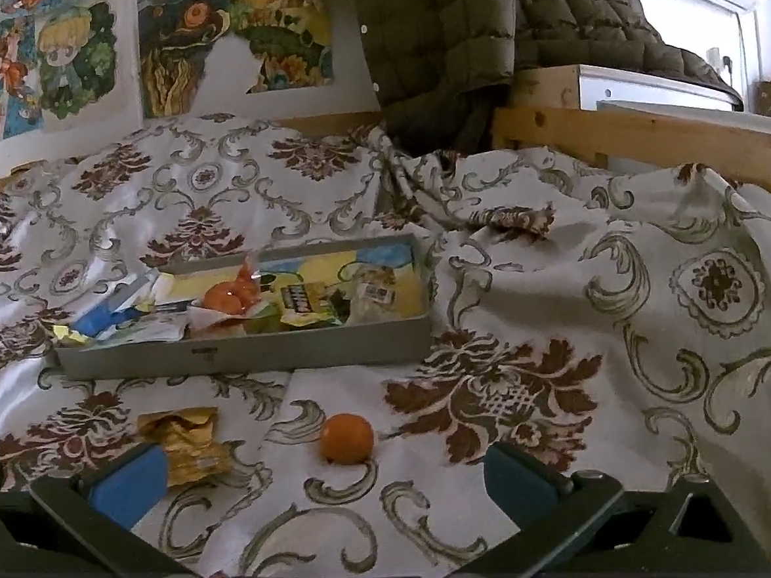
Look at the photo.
Someone told to hand over the right one of the small round orange fruit near (348, 437) and the crumpled gold foil snack packet near (186, 443), as seen in this photo, gives the small round orange fruit near (348, 437). Was that wrong? -> no
If the small round orange fruit near (348, 437) slides right in the image, does the sideways gap between it and the crumpled gold foil snack packet near (186, 443) get smaller? -> no
